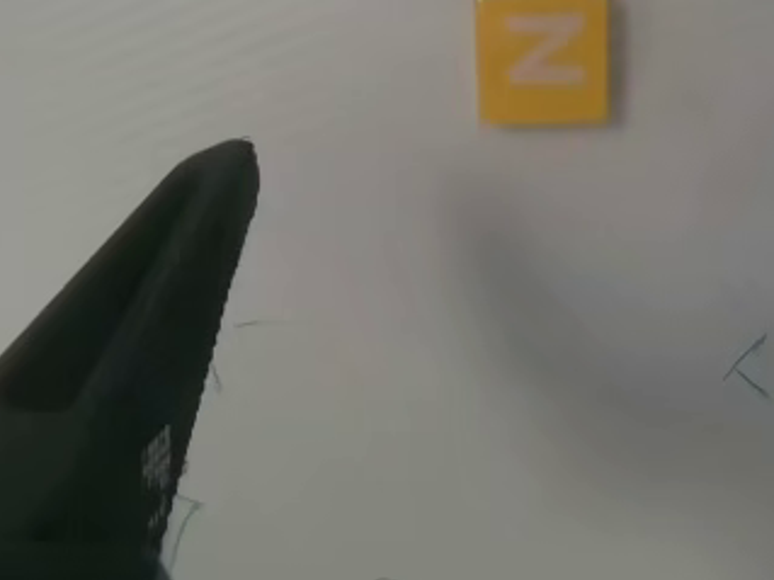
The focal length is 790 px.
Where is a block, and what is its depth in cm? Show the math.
Pixel: (542, 27)
Opposite edges: (476, 57), (607, 57)
Apparent size = 607 - 476 = 131 px
Physical size: about 2.9 cm
Distance = focal length * physical size / apparent size = 790 * 2.9 / 131 = 17.5 cm
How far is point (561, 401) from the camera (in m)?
0.217
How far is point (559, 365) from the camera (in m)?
0.214
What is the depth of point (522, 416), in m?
0.219
